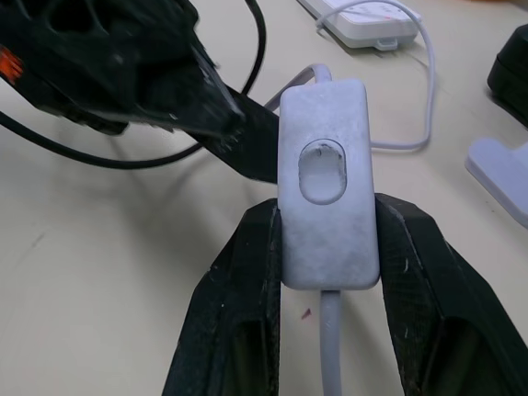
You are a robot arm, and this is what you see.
Let's figure out how wide the switch is.
A: 1.2cm
B: 2.7cm
C: 12.7cm
D: 5.8cm
A
What's the distance from my viewpoint to the switch?
A: 9.1cm
B: 39.7cm
C: 19.0cm
A
